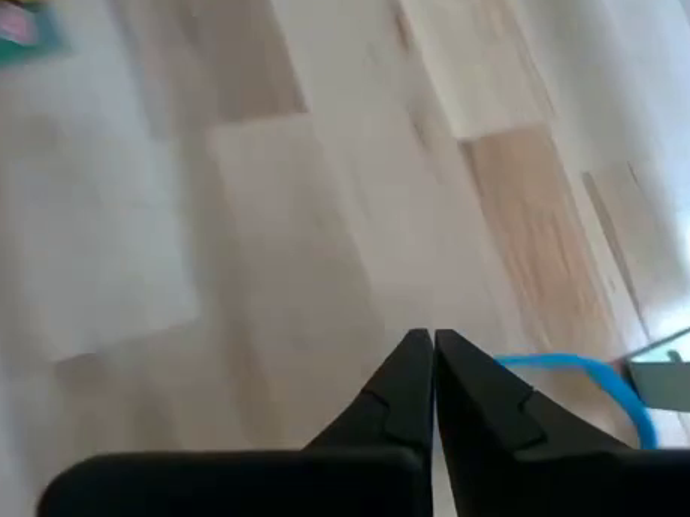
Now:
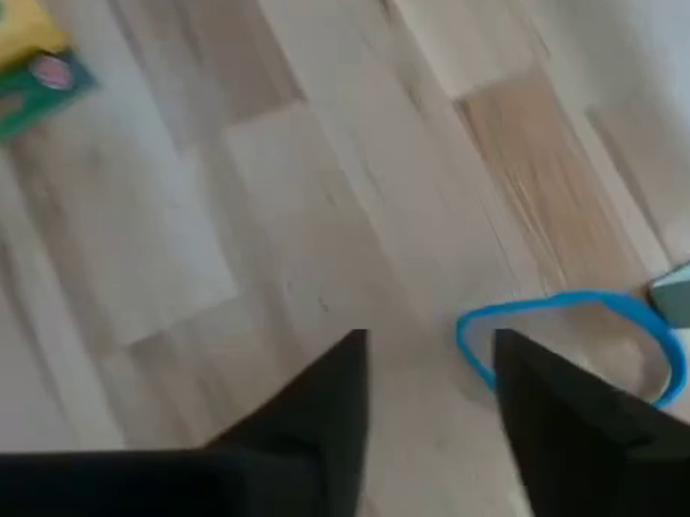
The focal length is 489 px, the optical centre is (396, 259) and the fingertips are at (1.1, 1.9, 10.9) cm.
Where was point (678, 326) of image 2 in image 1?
[650, 405]
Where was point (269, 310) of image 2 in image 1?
[232, 339]
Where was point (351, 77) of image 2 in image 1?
[357, 98]
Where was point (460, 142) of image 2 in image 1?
[461, 185]
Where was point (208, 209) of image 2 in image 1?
[178, 214]
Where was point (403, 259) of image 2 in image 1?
[387, 299]
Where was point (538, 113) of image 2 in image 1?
[539, 169]
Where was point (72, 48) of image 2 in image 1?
[45, 0]
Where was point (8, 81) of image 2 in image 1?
out of view
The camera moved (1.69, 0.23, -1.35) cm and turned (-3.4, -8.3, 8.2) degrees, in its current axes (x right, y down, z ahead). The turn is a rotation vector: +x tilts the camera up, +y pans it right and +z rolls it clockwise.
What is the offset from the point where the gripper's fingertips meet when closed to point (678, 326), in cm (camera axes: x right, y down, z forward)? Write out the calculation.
Match in image 1: (650, 405)
Lens distortion: small
With the camera's turn undone = (650, 405) rotated by (3.4, 8.3, -8.2) degrees = (762, 340)
Parallax in x = 762 - 678 = 84 px
Pixels from centre = 762 - 396 = 366 px
Depth = (focal length * move right - pixels from centre * move ahead) / parallax = (489 * 1.69 - 366 * (-1.35)) / 84 = (826.41 - (-494.1)) / 84 = 1320.51 / 84 = 15.7 cm
Right of the camera ~ 9.2 cm
Down from the camera ~ 2.2 cm
From the fingertips = (right, down, depth) - fingertips = (9.2, 2.2, 15.7) - (1.1, 1.9, 10.9) = (8.1, 0.3, 4.8) cm
Between the fingers? no
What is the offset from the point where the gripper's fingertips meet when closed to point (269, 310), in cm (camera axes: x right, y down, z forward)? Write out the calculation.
Match in image 1: (232, 339)
Lens distortion: small
With the camera's turn undone = (232, 339) rotated by (3.4, 8.3, -8.2) degrees = (319, 324)
Parallax in x = 319 - 269 = 50 px
Pixels from centre = 319 - 396 = -77 px
Depth = (focal length * move right - pixels from centre * move ahead) / parallax = (489 * 1.69 - (-77) * (-1.35)) / 50 = (826.41 - 103.95) / 50 = 722.46 / 50 = 14.4 cm
Right of the camera = (x - centre x) * depth / focal length = (269 - 396) * 14.4 / 489 = -3.7 cm
Down from the camera = (y - centre y) * depth / focal length = (310 - 259) * 14.4 / 489 = 1.5 cm
From the fingertips = (right, down, depth) - fingertips = (-3.7, 1.5, 14.4) - (1.1, 1.9, 10.9) = (-4.8, -0.4, 3.5) cm
Between the fingers? no
